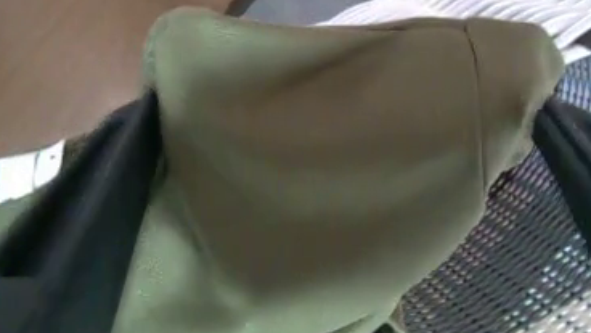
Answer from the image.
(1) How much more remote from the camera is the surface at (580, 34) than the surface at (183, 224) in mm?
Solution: 24mm
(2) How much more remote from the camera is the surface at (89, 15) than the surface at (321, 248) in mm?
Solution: 361mm
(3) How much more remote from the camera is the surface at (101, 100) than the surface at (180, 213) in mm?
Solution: 400mm
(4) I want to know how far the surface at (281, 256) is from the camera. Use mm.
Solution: 144mm
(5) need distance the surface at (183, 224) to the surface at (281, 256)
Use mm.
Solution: 28mm
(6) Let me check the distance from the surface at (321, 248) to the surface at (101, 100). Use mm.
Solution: 460mm
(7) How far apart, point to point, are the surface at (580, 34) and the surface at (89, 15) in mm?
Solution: 461mm
